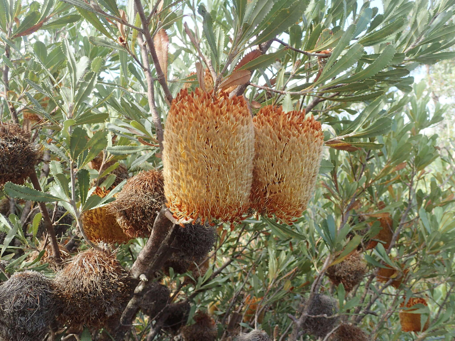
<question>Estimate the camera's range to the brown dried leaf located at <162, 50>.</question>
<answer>Roughly 17.8 inches from the viewpoint.</answer>
